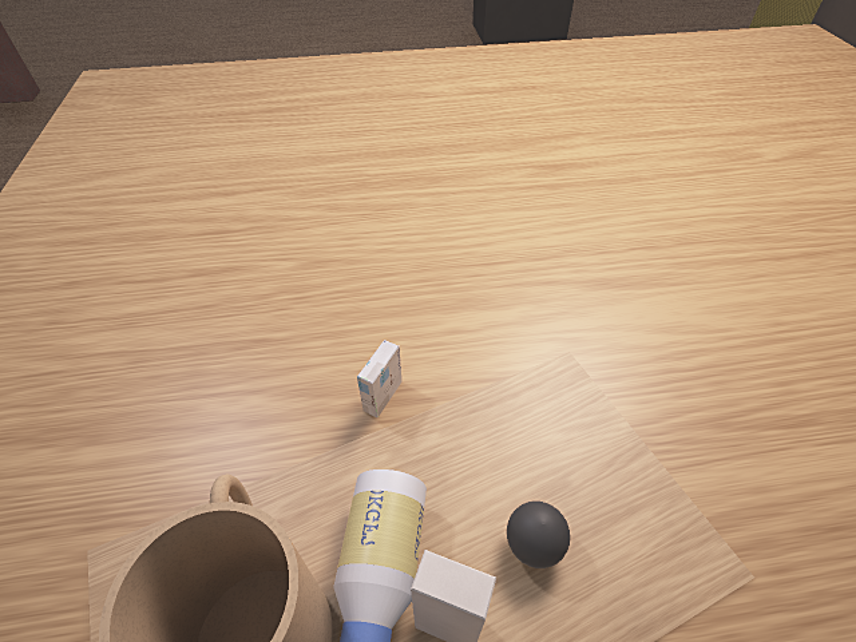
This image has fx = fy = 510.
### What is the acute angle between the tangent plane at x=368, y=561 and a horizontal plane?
about 7°

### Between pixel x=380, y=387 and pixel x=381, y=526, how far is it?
about 0.118 m

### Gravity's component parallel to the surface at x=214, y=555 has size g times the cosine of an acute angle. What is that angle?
about 0°

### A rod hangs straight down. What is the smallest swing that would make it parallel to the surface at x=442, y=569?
about 90°

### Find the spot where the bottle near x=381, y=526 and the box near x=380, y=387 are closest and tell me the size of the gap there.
about 0.068 m

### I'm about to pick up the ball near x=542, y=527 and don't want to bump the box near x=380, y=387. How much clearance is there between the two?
about 0.136 m

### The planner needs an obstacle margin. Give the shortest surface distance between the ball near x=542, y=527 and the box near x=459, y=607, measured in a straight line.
about 0.040 m

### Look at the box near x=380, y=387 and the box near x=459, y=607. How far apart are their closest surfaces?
about 0.143 m

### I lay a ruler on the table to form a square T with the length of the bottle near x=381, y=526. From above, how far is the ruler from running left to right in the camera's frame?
about 7°

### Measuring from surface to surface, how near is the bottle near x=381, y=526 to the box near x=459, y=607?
about 0.005 m

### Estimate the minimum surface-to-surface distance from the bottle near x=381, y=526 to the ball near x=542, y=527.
about 0.058 m

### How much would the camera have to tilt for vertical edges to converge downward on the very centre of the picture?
about 41°

